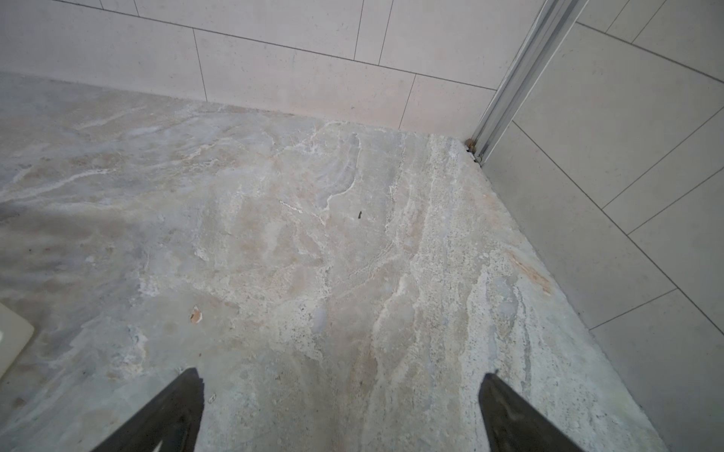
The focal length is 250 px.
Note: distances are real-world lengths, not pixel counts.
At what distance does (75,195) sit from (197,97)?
0.213m

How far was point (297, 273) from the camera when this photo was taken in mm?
218

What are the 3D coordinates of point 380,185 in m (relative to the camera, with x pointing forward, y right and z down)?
(0.324, 0.023, -0.048)

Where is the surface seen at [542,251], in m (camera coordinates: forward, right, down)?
(0.356, 0.249, 0.033)

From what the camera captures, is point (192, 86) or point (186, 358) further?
point (192, 86)

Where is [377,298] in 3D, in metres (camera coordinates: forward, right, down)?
(0.217, 0.013, 0.059)

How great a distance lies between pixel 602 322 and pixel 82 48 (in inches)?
27.58

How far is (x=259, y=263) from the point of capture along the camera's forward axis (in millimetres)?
217

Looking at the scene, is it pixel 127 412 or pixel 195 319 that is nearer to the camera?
pixel 127 412

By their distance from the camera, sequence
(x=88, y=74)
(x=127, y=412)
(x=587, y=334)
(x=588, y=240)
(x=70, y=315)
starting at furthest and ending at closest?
(x=88, y=74) → (x=588, y=240) → (x=587, y=334) → (x=70, y=315) → (x=127, y=412)

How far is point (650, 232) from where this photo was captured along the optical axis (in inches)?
9.98

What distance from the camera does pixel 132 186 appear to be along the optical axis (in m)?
0.245

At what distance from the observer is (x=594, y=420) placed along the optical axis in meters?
0.188

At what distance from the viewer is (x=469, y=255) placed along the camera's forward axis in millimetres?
273

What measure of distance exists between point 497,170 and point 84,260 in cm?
51.8

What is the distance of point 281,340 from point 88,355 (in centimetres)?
11.6

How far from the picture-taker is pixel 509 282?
260 mm

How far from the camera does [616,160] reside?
28.3 centimetres

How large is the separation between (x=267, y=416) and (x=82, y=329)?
0.440ft

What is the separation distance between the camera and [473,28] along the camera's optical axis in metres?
0.364

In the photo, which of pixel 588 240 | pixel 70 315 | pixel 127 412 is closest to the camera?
pixel 127 412

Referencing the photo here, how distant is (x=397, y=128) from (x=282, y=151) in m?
0.206

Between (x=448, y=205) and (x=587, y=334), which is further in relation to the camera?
(x=448, y=205)
